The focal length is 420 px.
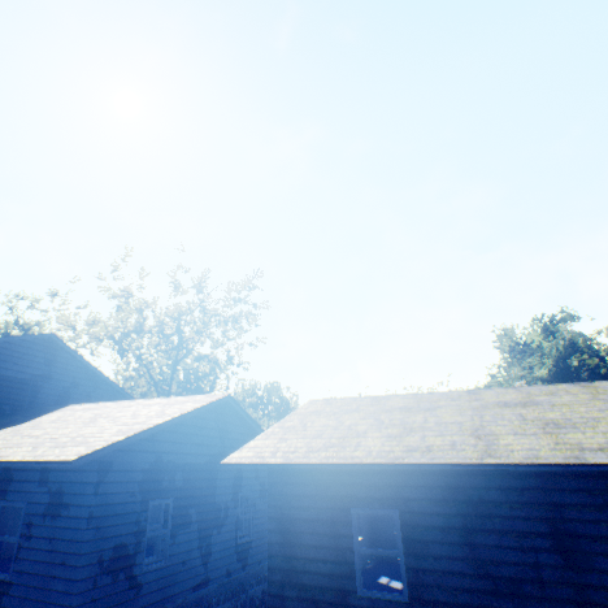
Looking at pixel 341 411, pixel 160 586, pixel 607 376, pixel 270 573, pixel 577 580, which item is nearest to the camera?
pixel 577 580

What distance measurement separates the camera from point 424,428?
10.8 metres

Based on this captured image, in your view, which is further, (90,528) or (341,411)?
(341,411)

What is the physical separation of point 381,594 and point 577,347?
7757 centimetres

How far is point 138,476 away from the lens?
1097 cm

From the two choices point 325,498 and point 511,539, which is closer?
point 511,539

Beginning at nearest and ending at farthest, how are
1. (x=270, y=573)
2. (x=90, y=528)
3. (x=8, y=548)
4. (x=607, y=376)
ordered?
(x=90, y=528), (x=270, y=573), (x=8, y=548), (x=607, y=376)

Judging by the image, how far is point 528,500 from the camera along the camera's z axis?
29.3 ft

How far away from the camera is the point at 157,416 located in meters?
12.1

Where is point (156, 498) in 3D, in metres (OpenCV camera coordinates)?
(-4.12, 5.29, 11.52)

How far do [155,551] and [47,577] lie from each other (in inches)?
422

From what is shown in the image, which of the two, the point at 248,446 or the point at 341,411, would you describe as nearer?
the point at 248,446

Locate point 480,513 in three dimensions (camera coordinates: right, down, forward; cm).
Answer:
(345, 416, 913)

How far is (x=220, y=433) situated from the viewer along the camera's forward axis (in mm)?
14995

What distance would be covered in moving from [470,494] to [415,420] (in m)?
2.56

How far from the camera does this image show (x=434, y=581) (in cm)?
902

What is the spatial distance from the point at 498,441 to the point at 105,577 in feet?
30.2

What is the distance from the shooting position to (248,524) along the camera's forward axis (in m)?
16.1

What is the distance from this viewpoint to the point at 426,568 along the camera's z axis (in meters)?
9.13

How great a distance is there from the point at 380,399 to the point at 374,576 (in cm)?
622

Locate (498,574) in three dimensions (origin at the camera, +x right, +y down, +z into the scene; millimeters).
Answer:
(3596, 5077, 8741)

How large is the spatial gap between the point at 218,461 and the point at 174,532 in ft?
9.49

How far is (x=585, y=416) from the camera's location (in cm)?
1029
